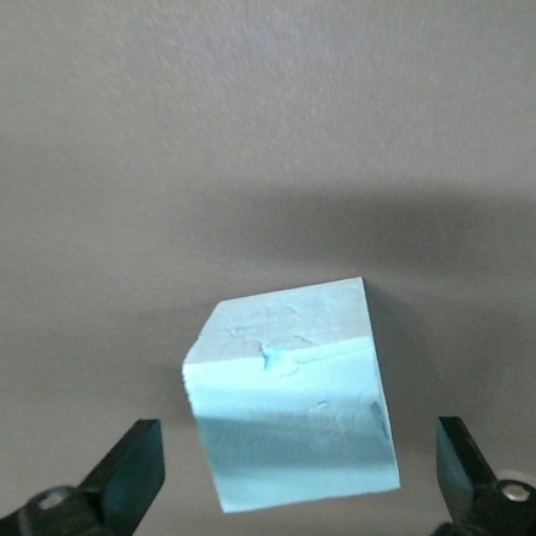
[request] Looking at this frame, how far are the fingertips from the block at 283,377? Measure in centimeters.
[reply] roughly 4cm
